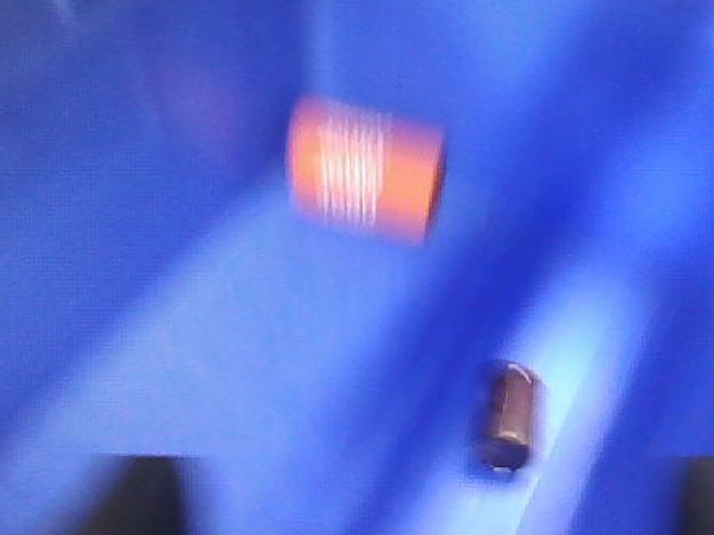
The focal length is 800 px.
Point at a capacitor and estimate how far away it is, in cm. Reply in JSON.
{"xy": [506, 414], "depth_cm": 38.0}
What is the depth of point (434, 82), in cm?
44.5
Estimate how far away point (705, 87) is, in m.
0.38
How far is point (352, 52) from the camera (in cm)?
44.7
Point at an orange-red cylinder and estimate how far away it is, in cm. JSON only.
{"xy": [366, 168], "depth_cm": 44.8}
